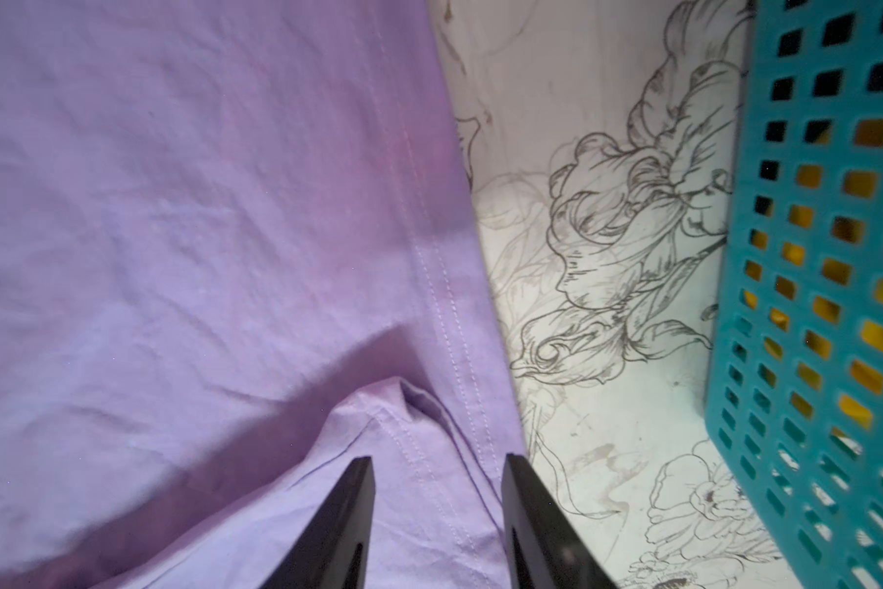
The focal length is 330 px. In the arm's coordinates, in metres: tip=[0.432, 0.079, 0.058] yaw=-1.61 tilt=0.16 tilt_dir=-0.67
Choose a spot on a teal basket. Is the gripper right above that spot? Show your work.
Teal basket: at (811, 412)
Where the gripper would land: (430, 378)
Offset right in the image ≈ 0.116 m
Offset up in the image ≈ 0.013 m (measured in the arm's xy plane; from this camera angle, the point appears below the landing spot)
Image right, in the arm's axes = (cos(yaw), sin(yaw)) = (cos(-1.61), sin(-1.61)) = (-0.039, -0.999)
Image up, in the arm's axes = (-sin(yaw), cos(yaw)) = (0.999, -0.039)
Move = offset right × image right + offset up × image up = 0.116 × (-0.039, -0.999) + 0.013 × (0.999, -0.039) = (0.008, -0.116) m
New position = tip + move = (0.432, 0.079) + (0.008, -0.116) = (0.440, -0.037) m
Distance to move = √(0.008² + (-0.116)²) = 0.116 m
Lined up (within 0.02 m)? 0.116 ≥ 0.02, so no
